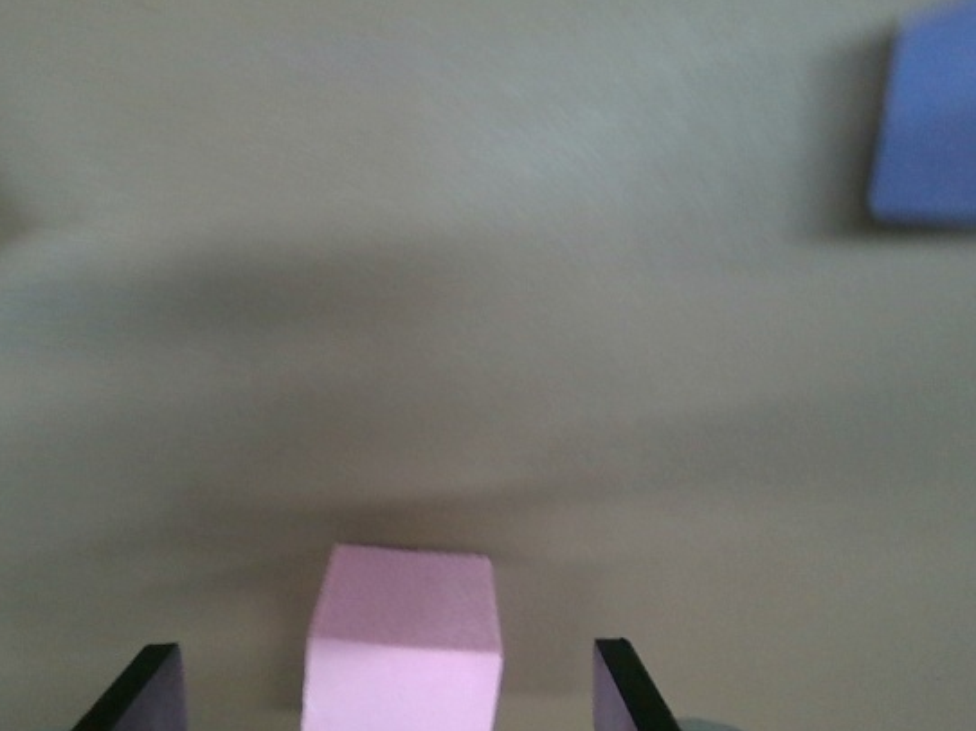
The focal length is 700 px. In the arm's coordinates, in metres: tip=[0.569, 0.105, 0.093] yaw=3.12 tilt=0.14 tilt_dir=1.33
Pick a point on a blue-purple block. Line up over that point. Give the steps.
Blue-purple block: pixel (942, 148)
Spot straight below the gripper: (412, 487)
Offset right in the picture ≈ 0.155 m
Offset up in the picture ≈ 0.116 m
Picture right, in the arm's axes = (cos(yaw), sin(yaw)) = (cos(3.12), sin(3.12)) = (-1.000, 0.022)
Picture up, in the arm's axes = (-sin(yaw), cos(yaw)) = (-0.022, -1.000)
Move = offset right × picture right + offset up × picture up = 0.155 × (-1.000, 0.022) + 0.116 × (-0.022, -1.000) = (-0.158, -0.113) m
Target = tip + move = (0.569, 0.105) + (-0.158, -0.113) = (0.411, -0.008) m
Length of the move = √((-0.158)² + (-0.113)²) = 0.194 m
Lined up before moving (within 0.02 m)? 0.194 ≥ 0.02, so no
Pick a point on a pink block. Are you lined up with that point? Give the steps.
Pink block: pixel (406, 658)
Spot straight below the gripper: (412, 487)
Offset right in the picture ≈ 0.001 m
Offset up in the picture ≈ -0.032 m
Picture right, in the arm's axes = (cos(yaw), sin(yaw)) = (cos(3.12), sin(3.12)) = (-1.000, 0.022)
Picture up, in the arm's axes = (-sin(yaw), cos(yaw)) = (-0.022, -1.000)
Move = offset right × picture right + offset up × picture up = 0.001 × (-1.000, 0.022) + (-0.032) × (-0.022, -1.000) = (0.000, 0.032) m
Target = tip + move = (0.569, 0.105) + (0.000, 0.032) = (0.569, 0.137) m
Length of the move = √(0.000² + 0.032²) = 0.032 m
Lined up (within 0.02 m)? 0.032 ≥ 0.02, so no
